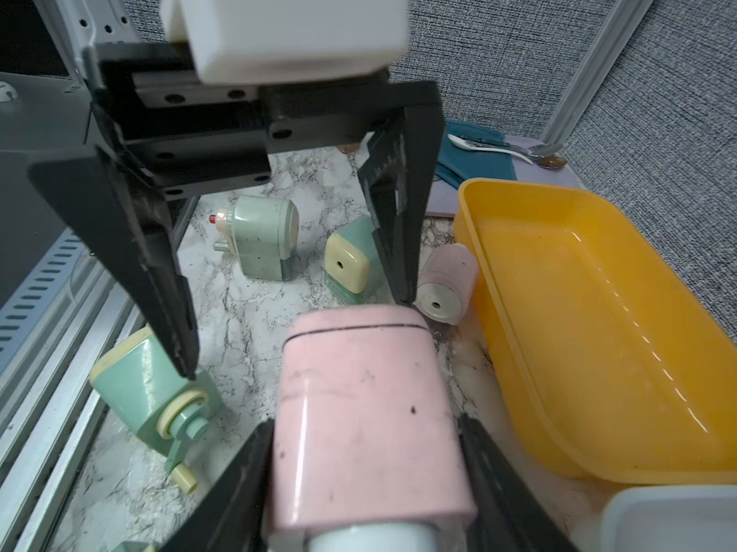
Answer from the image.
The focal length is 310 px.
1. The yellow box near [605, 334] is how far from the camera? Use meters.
0.409 meters
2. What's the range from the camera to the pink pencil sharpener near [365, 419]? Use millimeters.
79 millimeters
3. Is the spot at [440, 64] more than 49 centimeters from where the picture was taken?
Yes
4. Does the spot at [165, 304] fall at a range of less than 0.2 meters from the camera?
Yes
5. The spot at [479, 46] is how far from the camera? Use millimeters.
630 millimeters
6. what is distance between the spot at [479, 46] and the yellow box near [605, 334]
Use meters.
0.565 meters
